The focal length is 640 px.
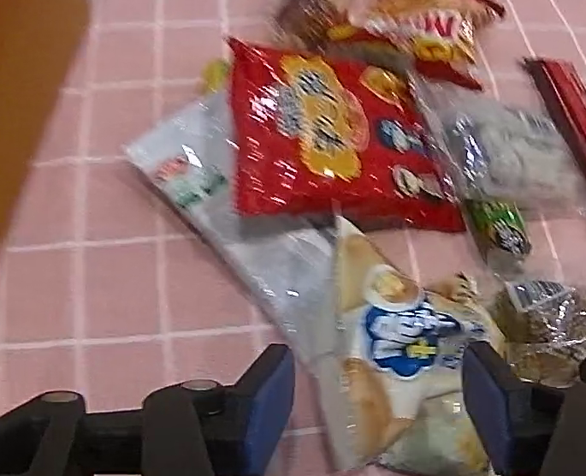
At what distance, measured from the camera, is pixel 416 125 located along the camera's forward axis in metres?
0.303

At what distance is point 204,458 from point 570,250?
0.281 metres

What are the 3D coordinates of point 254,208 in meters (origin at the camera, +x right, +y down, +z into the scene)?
(-0.015, -0.012, 0.255)

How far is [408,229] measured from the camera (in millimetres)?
308

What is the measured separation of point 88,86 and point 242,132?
11.8 cm

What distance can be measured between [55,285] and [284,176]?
0.116 m

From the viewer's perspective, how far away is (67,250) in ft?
0.933

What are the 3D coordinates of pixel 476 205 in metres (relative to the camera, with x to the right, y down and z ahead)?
(0.089, -0.016, 0.302)

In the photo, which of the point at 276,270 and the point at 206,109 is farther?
the point at 206,109

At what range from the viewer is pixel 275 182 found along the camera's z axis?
0.261m

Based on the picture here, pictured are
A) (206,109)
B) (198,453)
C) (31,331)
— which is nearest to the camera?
(198,453)

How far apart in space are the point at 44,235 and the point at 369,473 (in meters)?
0.181

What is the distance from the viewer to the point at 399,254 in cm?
30.1

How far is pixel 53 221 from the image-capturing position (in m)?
0.291

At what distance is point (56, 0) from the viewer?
0.953ft

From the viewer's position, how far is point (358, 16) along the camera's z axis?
0.374 meters

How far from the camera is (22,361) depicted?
25.8cm

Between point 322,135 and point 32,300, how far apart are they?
0.150 meters

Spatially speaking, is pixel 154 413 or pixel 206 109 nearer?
pixel 154 413

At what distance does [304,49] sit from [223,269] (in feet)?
0.461

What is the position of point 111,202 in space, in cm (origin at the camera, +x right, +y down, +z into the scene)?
(-8.7, -1.6, 29.8)

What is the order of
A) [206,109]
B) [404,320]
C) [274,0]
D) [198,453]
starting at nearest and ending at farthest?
[198,453], [404,320], [206,109], [274,0]

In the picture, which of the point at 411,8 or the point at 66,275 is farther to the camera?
the point at 411,8
